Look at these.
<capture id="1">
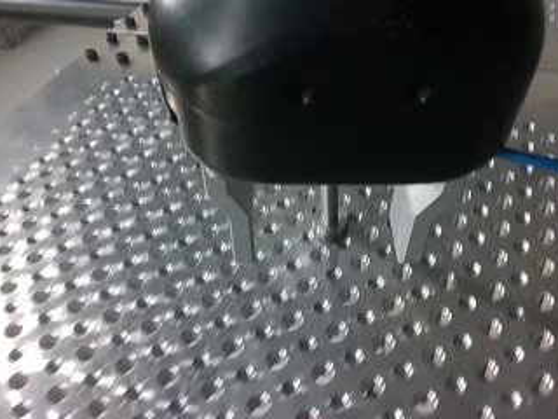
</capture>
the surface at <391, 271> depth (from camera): 247 millimetres.
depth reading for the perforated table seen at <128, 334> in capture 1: 235 millimetres.
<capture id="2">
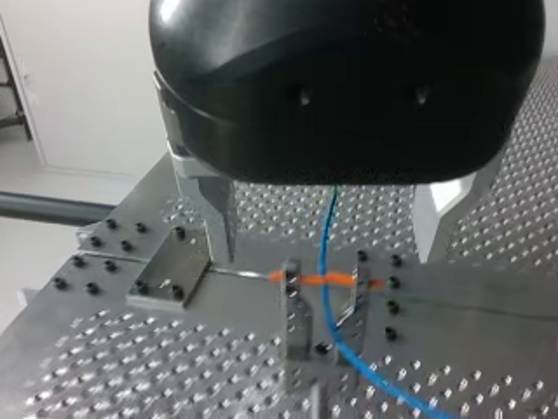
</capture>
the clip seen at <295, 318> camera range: 206 millimetres.
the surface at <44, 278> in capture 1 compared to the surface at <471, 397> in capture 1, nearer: The surface at <471, 397> in capture 1.
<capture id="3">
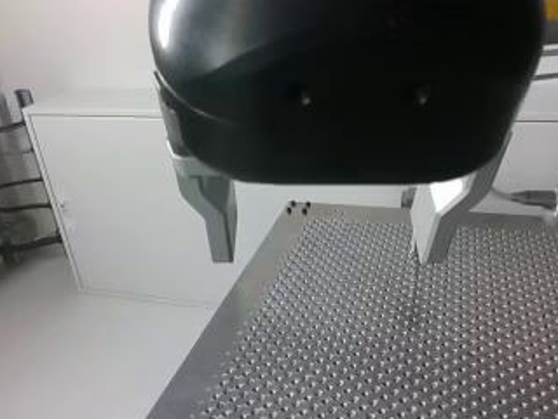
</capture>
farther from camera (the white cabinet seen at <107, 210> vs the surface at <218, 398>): The white cabinet seen at <107, 210>.
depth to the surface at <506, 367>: 592 millimetres.
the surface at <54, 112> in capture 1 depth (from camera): 380 millimetres.
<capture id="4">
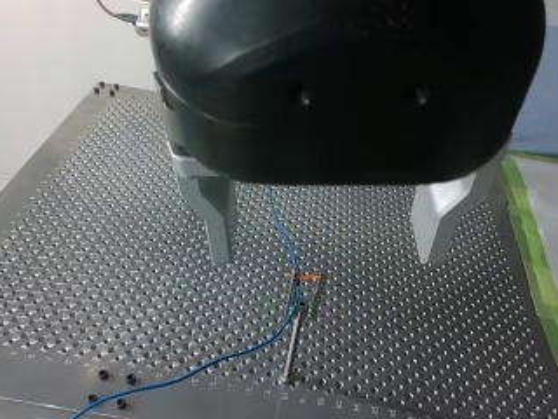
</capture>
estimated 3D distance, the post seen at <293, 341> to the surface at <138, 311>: 208 millimetres.
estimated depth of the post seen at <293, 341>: 558 millimetres.
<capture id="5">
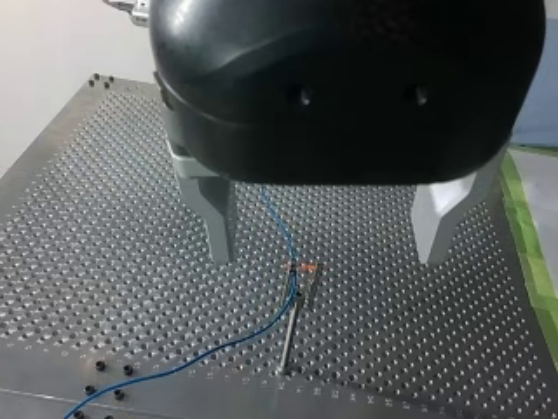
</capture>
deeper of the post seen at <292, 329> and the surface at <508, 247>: The surface at <508, 247>.
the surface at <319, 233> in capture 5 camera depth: 794 millimetres.
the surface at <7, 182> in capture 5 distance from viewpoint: 800 millimetres.
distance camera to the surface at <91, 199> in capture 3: 1815 millimetres.
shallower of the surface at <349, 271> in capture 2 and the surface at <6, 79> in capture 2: The surface at <349, 271> in capture 2.
